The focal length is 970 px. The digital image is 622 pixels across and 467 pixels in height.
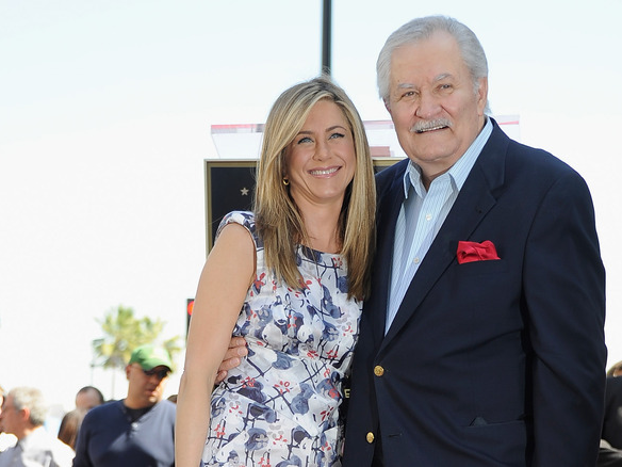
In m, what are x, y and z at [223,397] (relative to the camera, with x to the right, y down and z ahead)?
(-0.30, 0.55, 3.28)

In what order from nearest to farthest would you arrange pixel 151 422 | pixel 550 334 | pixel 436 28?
pixel 550 334 → pixel 436 28 → pixel 151 422

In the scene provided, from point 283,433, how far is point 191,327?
47 centimetres

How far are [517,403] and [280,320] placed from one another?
0.81m

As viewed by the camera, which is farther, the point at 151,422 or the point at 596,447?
the point at 151,422

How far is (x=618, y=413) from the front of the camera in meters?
6.09

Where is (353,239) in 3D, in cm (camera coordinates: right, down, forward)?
(15, 2, 344)

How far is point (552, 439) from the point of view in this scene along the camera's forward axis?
113 inches

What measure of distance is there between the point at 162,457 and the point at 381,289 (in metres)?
3.75

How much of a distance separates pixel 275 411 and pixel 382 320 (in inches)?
18.3

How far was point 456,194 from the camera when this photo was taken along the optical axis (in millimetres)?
3238

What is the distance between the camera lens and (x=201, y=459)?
3226 mm

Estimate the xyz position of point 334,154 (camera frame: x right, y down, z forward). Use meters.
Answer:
(0.09, -0.28, 3.45)

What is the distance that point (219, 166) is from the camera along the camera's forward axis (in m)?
4.23

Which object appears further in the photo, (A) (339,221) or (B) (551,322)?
(A) (339,221)

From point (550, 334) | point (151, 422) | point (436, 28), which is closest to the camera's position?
point (550, 334)

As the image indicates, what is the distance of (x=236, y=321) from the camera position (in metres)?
3.30

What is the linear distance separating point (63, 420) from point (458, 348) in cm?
776

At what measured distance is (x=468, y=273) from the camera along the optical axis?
3.00 metres

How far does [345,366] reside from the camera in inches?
132

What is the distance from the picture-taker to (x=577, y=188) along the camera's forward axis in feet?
9.84

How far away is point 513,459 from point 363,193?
1.07 metres
